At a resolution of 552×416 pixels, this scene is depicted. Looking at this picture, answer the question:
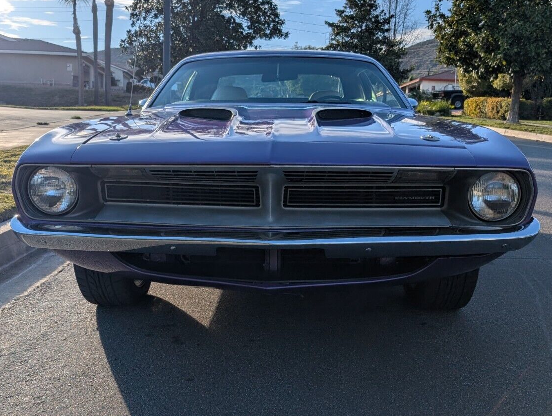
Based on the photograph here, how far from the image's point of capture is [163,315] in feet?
11.6

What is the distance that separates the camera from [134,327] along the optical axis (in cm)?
337

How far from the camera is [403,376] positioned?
2843mm

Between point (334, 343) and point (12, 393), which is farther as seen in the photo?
point (334, 343)

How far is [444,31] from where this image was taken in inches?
981

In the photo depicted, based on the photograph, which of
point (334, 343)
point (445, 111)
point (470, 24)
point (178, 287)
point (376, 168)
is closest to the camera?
point (376, 168)

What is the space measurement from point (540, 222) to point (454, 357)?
374 centimetres

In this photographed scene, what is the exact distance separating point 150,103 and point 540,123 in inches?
1006

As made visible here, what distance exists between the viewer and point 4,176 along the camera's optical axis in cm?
733

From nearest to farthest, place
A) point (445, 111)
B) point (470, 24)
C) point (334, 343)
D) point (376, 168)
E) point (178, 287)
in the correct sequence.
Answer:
point (376, 168) < point (334, 343) < point (178, 287) < point (470, 24) < point (445, 111)

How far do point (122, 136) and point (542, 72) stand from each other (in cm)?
2223

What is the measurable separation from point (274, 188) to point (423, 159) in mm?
621

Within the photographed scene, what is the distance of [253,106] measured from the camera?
3701mm

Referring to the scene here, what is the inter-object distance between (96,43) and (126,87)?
2134 cm

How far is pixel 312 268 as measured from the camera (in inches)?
107

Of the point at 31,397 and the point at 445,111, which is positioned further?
the point at 445,111

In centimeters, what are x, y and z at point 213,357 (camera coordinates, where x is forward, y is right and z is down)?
(301, -30, 72)

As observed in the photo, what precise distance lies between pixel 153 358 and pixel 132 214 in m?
0.75

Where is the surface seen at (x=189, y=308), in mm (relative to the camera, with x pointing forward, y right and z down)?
(3673, -511, 590)

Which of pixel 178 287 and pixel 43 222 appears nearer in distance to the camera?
pixel 43 222

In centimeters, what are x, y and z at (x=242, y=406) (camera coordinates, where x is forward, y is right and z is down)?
(256, -14, 81)

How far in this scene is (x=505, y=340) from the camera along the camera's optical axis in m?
3.27

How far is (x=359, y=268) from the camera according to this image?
276 cm
